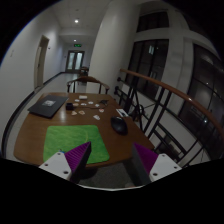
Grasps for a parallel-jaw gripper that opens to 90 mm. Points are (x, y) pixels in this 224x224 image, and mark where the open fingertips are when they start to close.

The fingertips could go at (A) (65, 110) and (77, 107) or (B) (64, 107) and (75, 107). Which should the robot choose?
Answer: B

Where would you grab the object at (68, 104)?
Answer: [[63, 108], [75, 107]]

